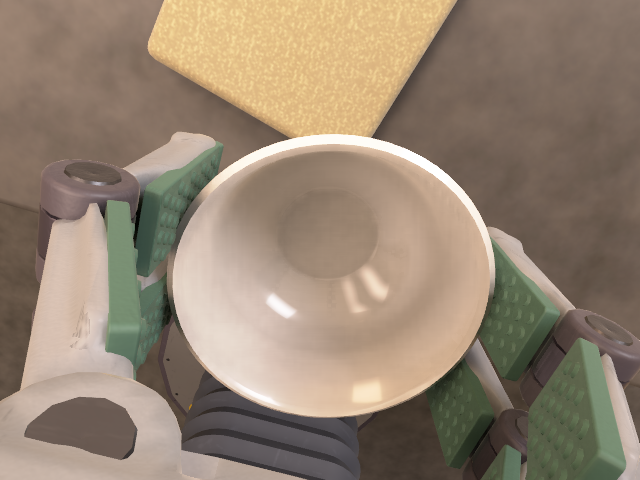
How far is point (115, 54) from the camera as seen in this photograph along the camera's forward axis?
0.344 m

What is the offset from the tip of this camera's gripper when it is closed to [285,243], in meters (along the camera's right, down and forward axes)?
(-0.013, -0.010, 0.016)

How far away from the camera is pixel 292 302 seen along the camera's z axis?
0.484ft

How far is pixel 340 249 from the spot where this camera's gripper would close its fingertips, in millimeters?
19

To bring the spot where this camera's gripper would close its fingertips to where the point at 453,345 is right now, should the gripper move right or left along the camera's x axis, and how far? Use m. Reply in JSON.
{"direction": "right", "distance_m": 0.033}

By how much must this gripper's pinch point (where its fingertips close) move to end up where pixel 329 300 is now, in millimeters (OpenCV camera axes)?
(1, 10, 21)

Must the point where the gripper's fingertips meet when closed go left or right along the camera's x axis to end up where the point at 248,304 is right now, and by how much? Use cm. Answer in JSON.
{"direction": "left", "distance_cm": 2.4}

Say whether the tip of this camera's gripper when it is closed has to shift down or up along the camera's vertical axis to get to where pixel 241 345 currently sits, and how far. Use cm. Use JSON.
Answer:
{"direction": "down", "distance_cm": 2.0}

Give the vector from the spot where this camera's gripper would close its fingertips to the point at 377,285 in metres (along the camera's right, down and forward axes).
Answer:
(0.017, 0.004, 0.018)

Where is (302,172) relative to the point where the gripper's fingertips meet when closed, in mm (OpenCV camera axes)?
(-7, -30, 1)

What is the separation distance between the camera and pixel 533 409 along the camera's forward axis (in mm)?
88

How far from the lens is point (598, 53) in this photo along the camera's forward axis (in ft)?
1.099

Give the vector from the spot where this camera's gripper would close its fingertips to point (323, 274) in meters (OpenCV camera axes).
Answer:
(-0.001, 0.001, 0.021)

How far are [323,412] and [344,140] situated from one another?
0.250ft

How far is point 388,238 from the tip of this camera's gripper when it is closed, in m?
0.026

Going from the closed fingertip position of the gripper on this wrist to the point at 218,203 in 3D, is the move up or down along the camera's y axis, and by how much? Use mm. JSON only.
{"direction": "up", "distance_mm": 19}

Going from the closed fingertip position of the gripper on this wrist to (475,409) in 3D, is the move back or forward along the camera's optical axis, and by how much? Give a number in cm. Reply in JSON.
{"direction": "back", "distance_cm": 2.1}

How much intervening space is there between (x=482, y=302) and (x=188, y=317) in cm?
7.3

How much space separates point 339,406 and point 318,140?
0.247 ft

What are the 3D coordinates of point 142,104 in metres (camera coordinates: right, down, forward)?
(-0.143, -0.109, 0.359)
